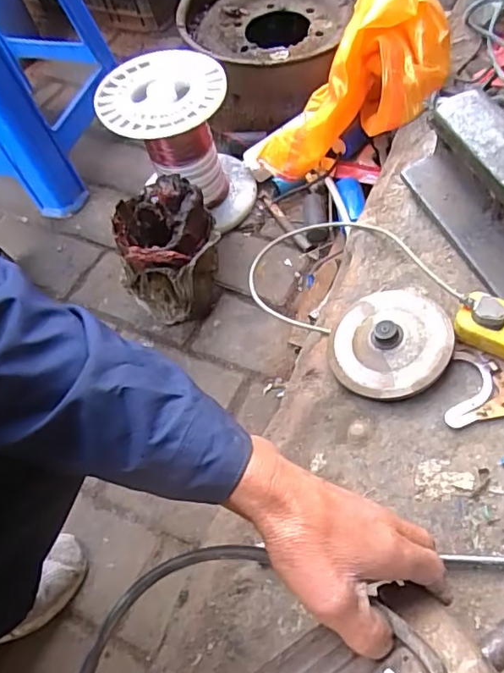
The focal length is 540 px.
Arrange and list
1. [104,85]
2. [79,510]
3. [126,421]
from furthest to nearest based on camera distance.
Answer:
[104,85], [79,510], [126,421]

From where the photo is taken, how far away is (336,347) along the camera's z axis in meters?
0.642

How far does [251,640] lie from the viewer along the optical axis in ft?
1.658

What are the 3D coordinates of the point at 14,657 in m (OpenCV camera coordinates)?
(-0.280, 0.384, 0.701)

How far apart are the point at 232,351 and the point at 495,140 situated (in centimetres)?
48.7

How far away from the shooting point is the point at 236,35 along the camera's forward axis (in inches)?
46.34

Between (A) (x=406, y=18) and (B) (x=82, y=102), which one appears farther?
(B) (x=82, y=102)

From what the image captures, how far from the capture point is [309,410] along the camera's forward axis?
2.076 ft

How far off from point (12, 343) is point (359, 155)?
82.8cm

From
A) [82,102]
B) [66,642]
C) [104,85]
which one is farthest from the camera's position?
[82,102]

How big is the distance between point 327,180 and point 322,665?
77.7cm

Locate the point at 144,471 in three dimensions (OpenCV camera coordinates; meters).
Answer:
(-0.060, 0.077, 0.323)

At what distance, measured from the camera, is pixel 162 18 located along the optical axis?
1.452m

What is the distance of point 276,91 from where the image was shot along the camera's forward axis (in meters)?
1.049

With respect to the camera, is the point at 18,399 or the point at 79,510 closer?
the point at 18,399

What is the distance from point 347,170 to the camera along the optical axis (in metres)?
0.967

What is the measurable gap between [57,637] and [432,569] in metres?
0.543

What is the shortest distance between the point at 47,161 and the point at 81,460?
0.892 meters

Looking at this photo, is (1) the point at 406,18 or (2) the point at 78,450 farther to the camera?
(1) the point at 406,18

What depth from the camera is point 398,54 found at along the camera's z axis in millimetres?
810

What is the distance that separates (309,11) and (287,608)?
115.4 centimetres

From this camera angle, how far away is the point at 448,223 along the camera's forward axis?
0.682 metres

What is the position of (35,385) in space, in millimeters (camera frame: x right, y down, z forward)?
(-117, 27, 317)
